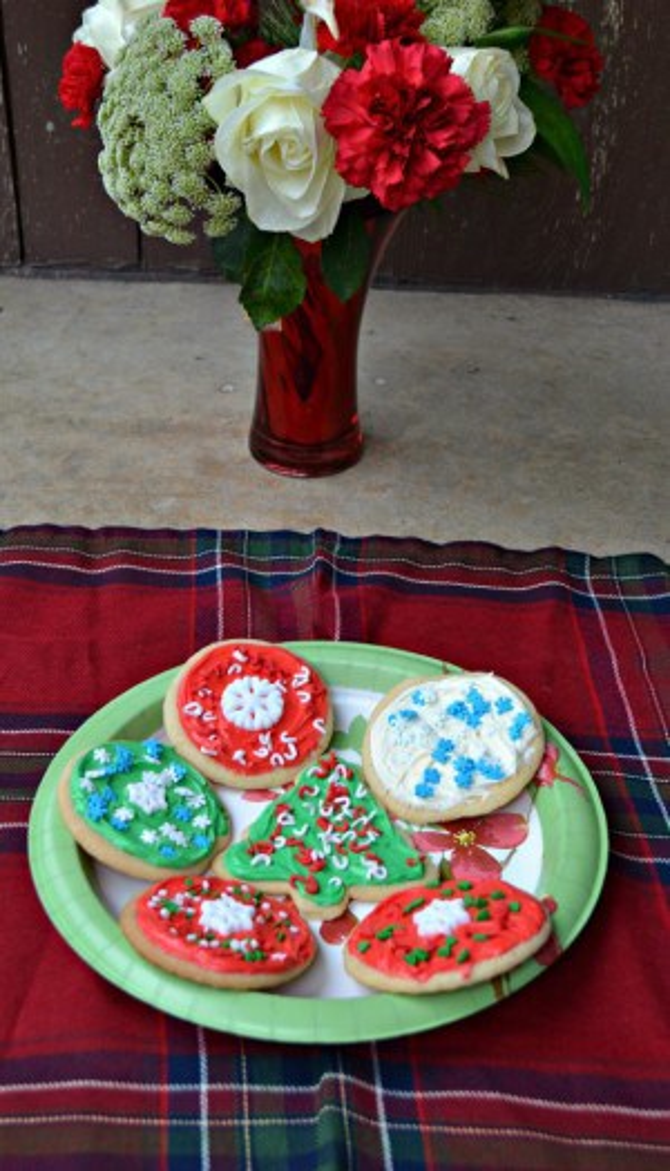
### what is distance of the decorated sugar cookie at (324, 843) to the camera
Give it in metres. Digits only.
0.830

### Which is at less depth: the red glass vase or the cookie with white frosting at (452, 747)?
cookie with white frosting

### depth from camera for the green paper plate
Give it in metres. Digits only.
0.757

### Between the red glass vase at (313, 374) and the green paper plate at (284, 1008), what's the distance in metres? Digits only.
0.603

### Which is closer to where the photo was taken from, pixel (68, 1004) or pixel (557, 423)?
pixel (68, 1004)

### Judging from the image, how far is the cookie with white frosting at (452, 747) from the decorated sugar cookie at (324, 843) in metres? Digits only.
0.076

